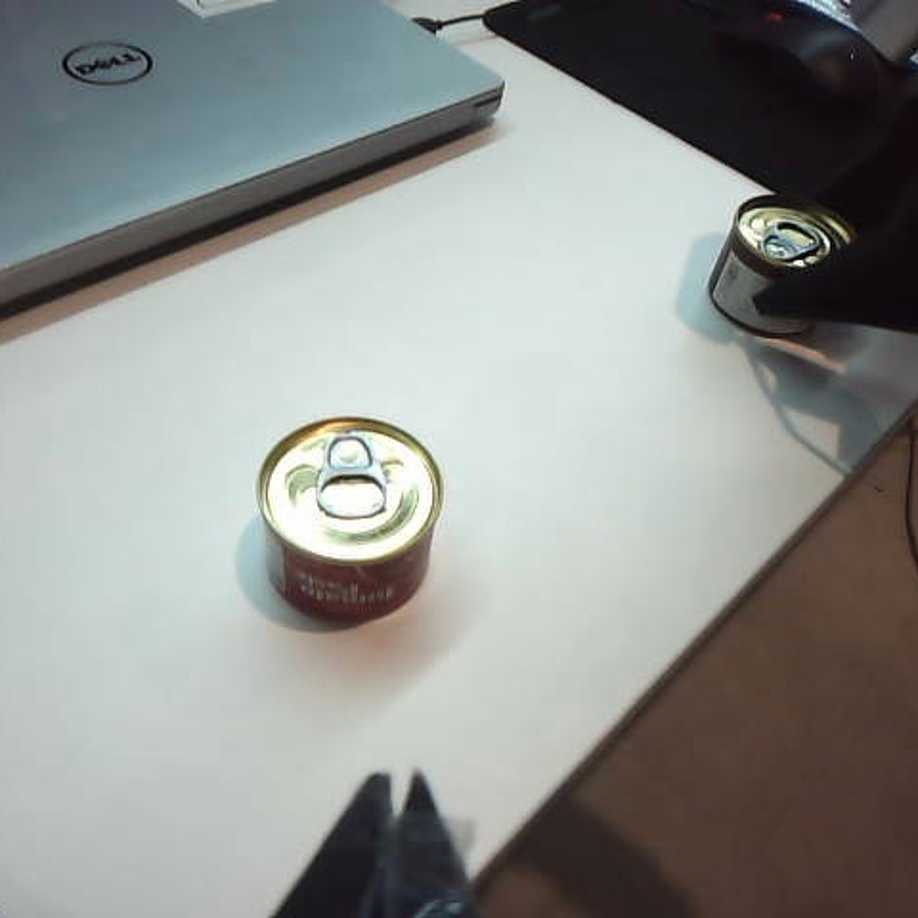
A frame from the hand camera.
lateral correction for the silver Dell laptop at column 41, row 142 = left
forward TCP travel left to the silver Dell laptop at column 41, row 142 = 31.1 cm
